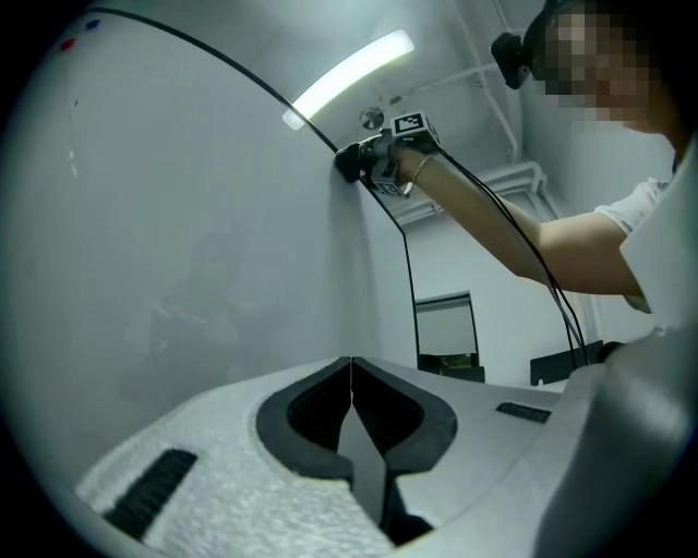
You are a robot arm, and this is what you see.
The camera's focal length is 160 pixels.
Camera distance of the spot at (461, 317)? Roughly is fine.
I'd say 162 centimeters.
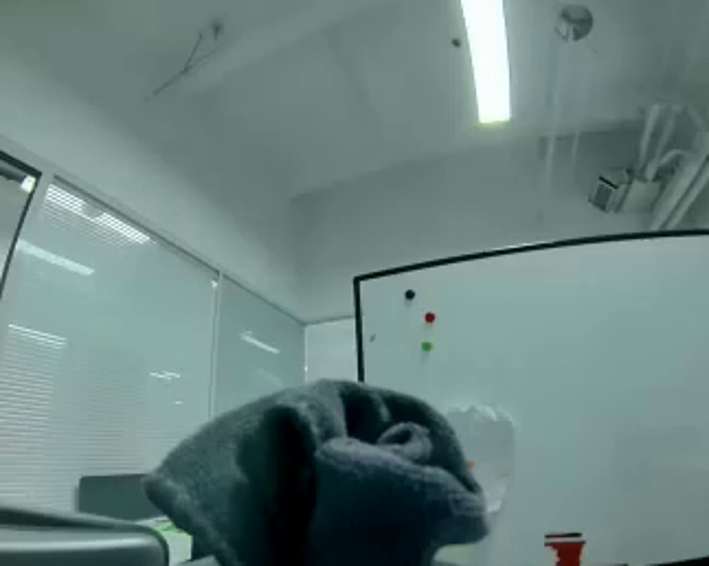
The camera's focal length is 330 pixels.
Camera distance of the spot at (426, 141)? Roughly is fine.
I'd say 311 centimeters.
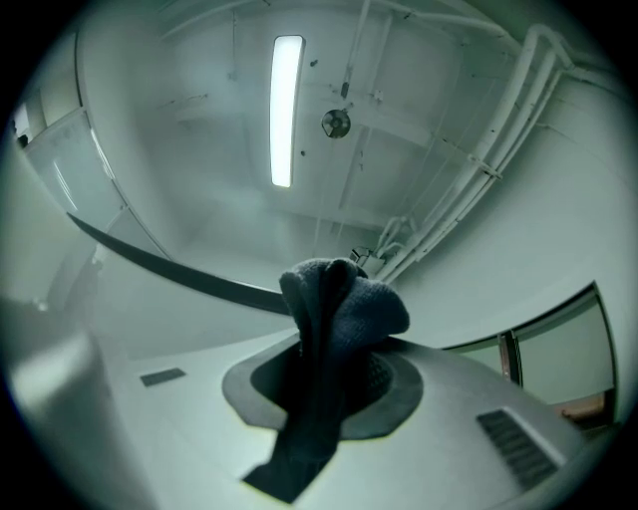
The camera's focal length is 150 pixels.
Camera distance of the spot at (209, 137)? Roughly is fine.
I'd say 153 centimeters.
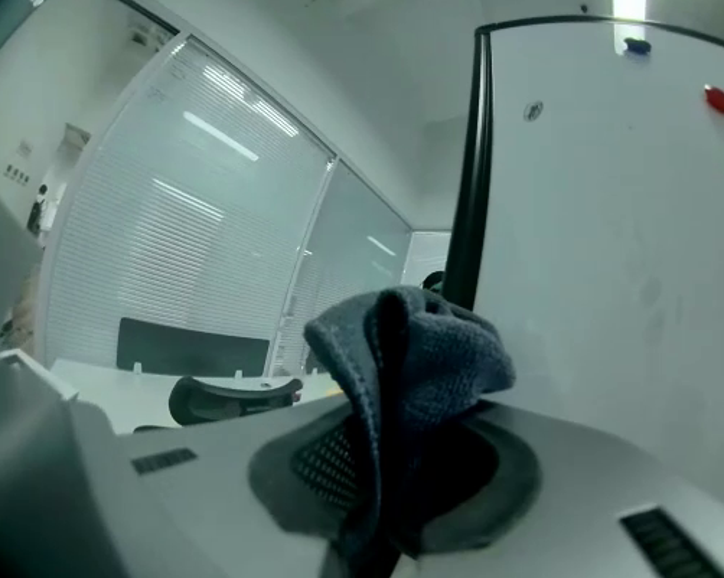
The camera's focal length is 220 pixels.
Camera distance of the spot at (253, 327)? Roughly is fine.
I'd say 127 centimeters.
